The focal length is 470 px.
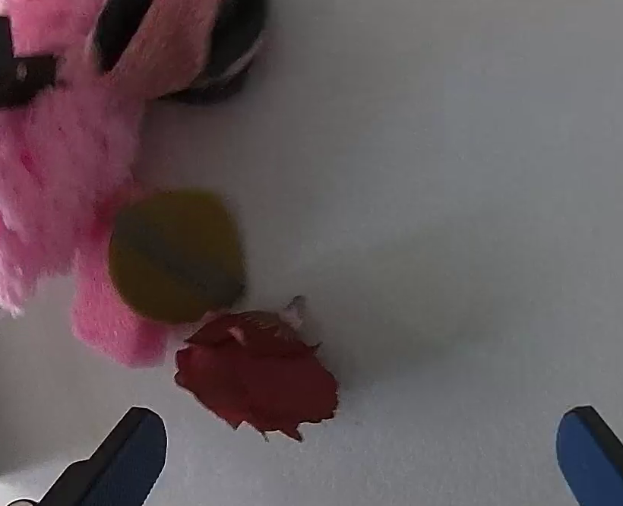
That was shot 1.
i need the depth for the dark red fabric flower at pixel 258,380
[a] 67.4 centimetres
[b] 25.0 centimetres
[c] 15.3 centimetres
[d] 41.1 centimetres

c

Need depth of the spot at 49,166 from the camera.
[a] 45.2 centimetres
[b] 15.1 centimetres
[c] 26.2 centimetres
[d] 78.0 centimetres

b

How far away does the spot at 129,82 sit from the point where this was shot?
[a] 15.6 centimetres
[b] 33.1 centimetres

a

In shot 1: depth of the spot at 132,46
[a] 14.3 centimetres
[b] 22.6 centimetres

a

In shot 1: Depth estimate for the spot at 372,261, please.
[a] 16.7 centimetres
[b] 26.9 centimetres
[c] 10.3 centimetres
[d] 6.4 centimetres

a

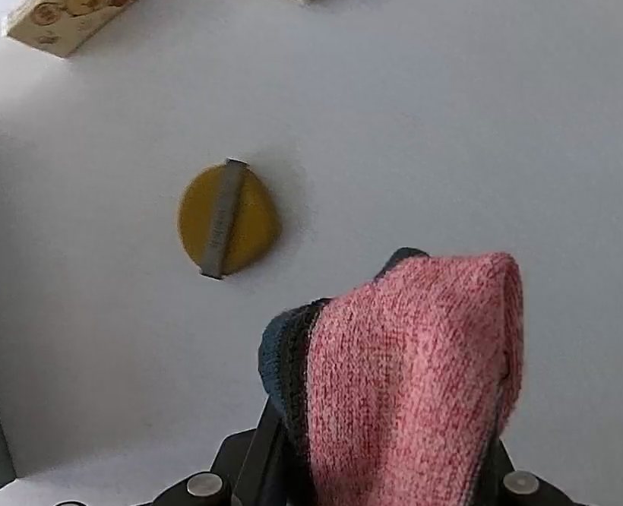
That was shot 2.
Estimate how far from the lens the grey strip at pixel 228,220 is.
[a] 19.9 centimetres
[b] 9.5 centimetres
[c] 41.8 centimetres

a

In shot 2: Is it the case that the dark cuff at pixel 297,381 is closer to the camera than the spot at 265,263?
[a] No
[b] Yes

b

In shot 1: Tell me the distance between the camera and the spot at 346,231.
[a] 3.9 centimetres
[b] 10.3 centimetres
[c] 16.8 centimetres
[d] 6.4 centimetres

c

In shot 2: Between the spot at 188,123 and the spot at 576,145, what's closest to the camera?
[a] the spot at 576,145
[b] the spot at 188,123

a

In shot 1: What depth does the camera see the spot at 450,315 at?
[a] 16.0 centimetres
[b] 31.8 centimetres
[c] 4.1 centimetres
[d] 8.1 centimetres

a

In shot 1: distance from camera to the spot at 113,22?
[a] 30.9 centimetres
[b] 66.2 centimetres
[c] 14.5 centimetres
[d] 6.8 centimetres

c

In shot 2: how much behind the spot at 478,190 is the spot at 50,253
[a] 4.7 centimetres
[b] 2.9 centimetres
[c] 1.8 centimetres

a

